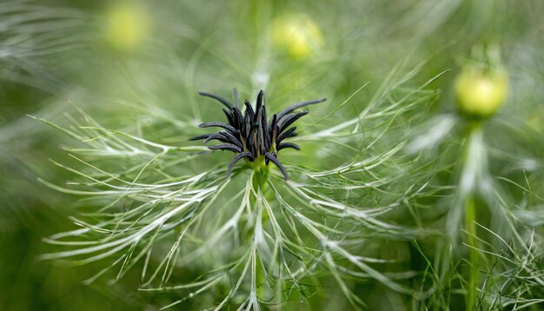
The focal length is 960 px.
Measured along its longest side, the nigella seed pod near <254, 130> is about 3 centimetres.
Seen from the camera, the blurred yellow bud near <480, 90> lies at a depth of 23 centimetres.
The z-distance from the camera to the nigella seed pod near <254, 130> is 20 centimetres.
